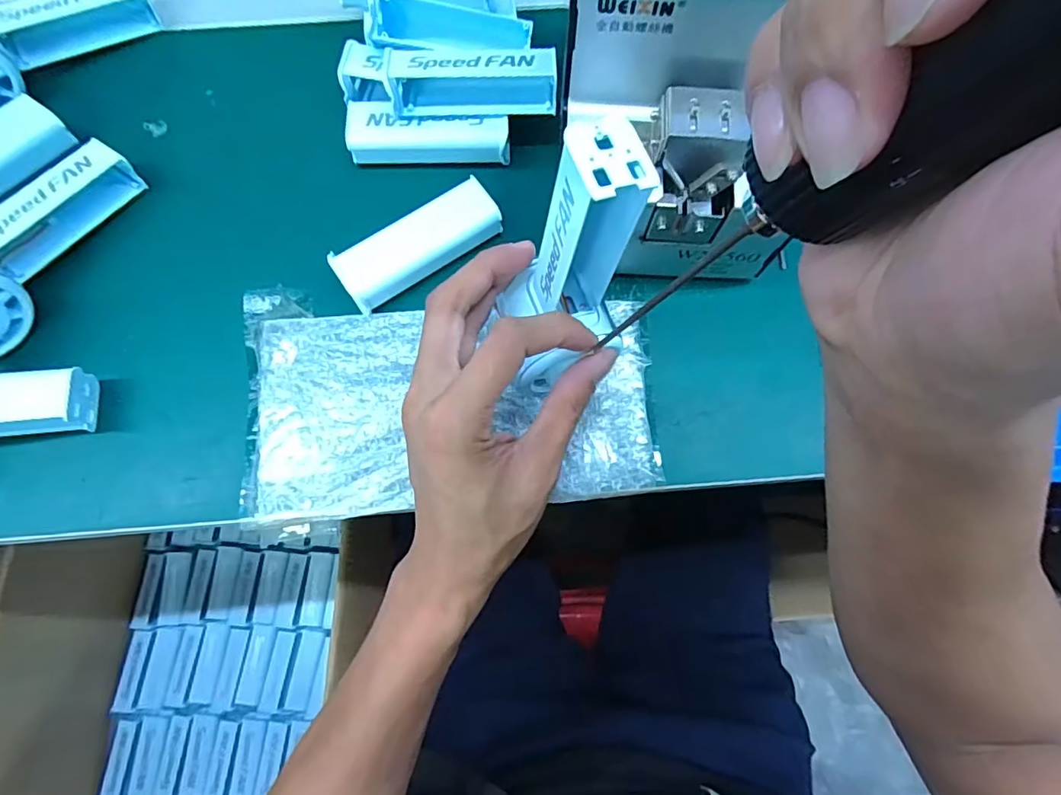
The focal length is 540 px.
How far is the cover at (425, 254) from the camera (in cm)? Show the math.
Endpoints: (344, 289), (492, 198)
Physical size ≈ 10.3 cm
Apparent size = √((492 - 344)² + (289 - 198)²) = 174 px
Depth = focal length · physical size / apparent size = 540 · 10.3 / 174 = 32.0 cm
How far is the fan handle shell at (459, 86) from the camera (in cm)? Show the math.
Endpoints: (384, 82), (557, 81)
Physical size ≈ 10.5 cm
Apparent size = √((557 - 384)² + (82 - 81)²) = 173 px
Depth = focal length · physical size / apparent size = 540 · 10.5 / 173 = 32.8 cm
